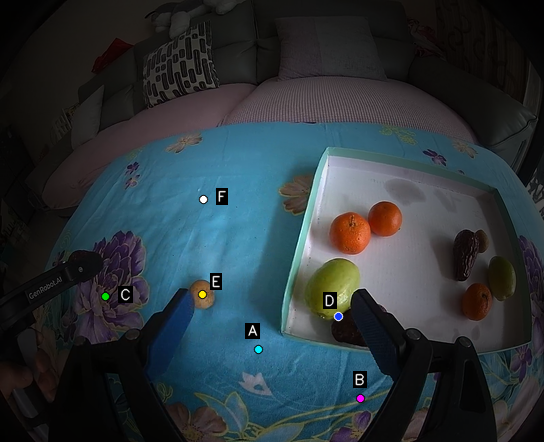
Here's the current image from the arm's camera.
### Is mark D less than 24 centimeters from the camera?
yes

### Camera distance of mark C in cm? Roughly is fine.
Mark C sits 20 centimeters from the camera.

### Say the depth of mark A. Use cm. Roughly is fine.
The picture puts mark A at a depth of 15 centimeters.

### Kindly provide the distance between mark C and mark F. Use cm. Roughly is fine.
From mark C to mark F it is 19 centimeters.

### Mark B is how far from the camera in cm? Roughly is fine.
The camera's distance to mark B comes out to 11 centimeters.

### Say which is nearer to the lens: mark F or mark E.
Between mark F and mark E, the one that comes first in depth is mark E.

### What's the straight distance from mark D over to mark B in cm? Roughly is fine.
Mark D and mark B are 7 centimeters apart.

